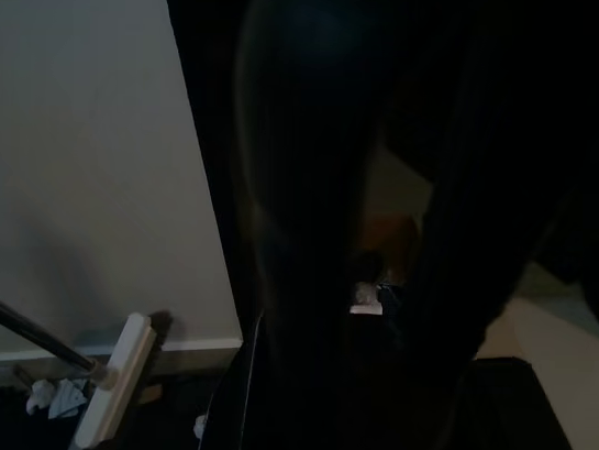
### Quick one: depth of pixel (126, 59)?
21.4 in

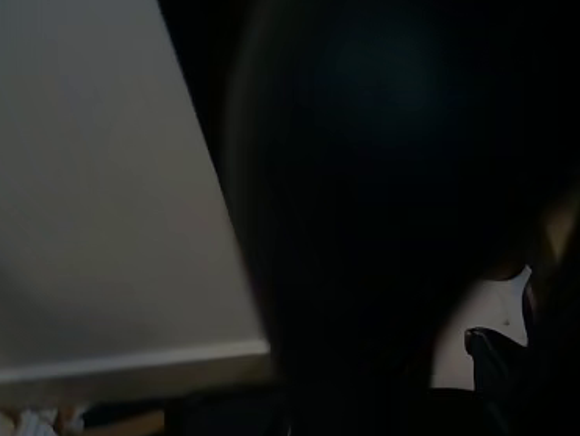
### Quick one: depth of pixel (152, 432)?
34.4 in

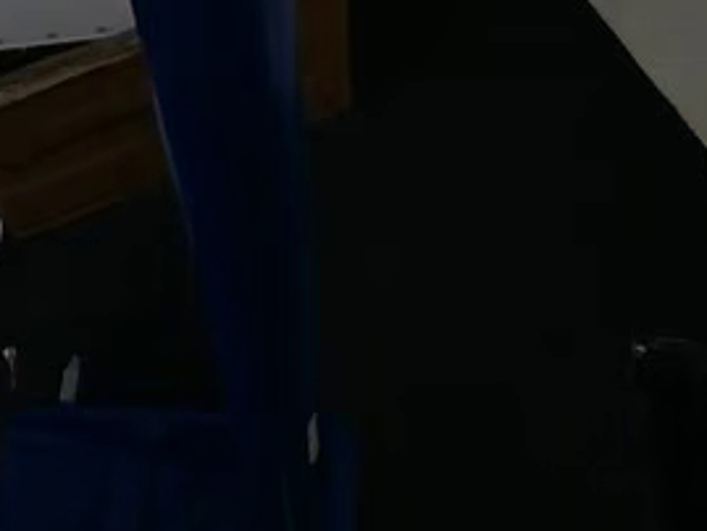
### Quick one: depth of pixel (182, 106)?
4.0 in

